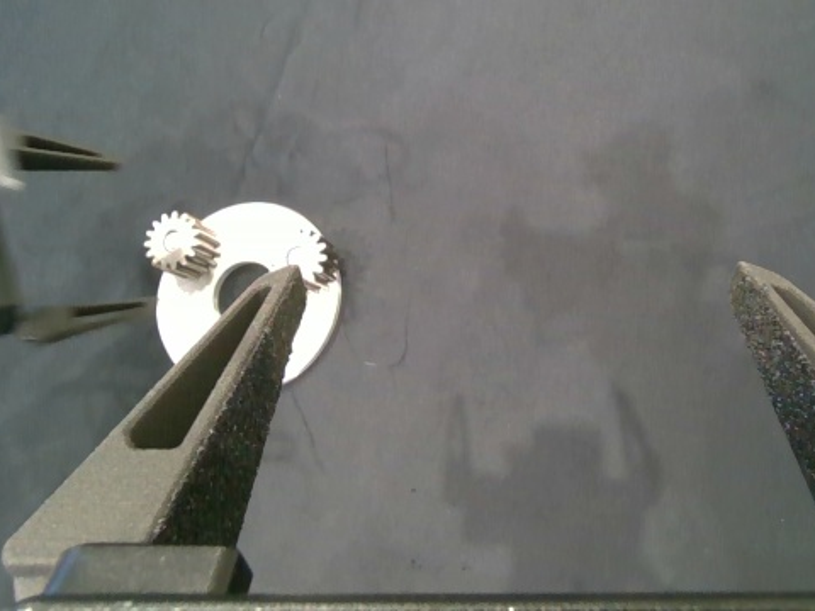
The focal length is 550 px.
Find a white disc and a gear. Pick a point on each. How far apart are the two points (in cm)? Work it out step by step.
White disc: at (260, 229), depth ≈ 40.4 cm
Gear: at (180, 245), depth ≈ 38.5 cm
Difference across the image ≈ 5.1 cm
Depth difference = 40.4 - 38.5 = 1.9 cm
Distance = √(difference across the image² + depth difference²) = √(5.1² + 1.9²) = 5.4 cm
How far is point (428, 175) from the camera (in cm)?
39.8
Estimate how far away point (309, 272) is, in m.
0.362
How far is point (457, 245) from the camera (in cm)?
38.5
